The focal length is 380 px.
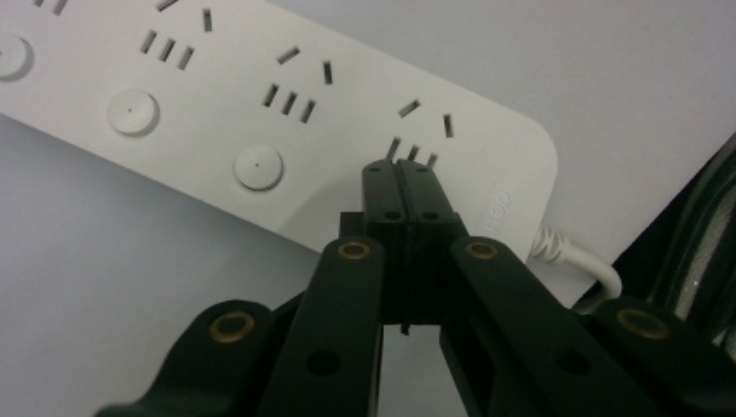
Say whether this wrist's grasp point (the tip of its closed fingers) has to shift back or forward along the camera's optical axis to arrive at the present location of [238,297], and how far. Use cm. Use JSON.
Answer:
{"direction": "forward", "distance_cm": 3.1}

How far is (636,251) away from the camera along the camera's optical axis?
0.153 metres

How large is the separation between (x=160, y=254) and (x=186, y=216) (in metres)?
0.017

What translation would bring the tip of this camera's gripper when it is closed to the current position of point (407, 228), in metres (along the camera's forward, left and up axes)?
(-0.030, 0.001, -0.002)

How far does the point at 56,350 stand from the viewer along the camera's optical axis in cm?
13.8

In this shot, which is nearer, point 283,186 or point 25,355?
point 283,186

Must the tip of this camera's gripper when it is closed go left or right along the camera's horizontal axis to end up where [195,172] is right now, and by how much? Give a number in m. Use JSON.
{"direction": "left", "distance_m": 0.063}

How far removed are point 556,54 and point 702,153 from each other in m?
0.074

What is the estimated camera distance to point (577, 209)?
15.3 centimetres

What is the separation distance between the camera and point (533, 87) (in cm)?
15.8

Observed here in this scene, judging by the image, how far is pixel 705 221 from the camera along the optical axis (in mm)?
154

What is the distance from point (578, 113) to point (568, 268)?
2.55 inches

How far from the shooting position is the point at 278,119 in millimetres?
119

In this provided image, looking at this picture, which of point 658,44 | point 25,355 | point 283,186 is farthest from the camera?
point 658,44

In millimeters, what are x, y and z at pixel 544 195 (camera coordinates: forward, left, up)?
(121, -57, 4)

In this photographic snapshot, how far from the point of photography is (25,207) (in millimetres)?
143

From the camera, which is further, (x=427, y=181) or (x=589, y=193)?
(x=589, y=193)

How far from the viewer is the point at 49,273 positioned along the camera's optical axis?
0.141 meters

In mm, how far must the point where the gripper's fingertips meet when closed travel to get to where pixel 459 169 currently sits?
26

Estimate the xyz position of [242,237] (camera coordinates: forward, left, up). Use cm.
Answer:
(14.5, 4.9, -1.1)

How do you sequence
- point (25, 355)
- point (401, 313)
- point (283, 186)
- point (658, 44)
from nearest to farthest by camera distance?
point (401, 313)
point (283, 186)
point (25, 355)
point (658, 44)

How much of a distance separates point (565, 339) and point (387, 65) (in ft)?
0.321

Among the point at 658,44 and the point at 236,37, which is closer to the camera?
the point at 236,37

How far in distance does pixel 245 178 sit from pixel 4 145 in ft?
0.355

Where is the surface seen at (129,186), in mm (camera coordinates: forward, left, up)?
(145, 93, 9)

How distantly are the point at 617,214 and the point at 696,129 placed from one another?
52 millimetres

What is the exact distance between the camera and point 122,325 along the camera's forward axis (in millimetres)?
140
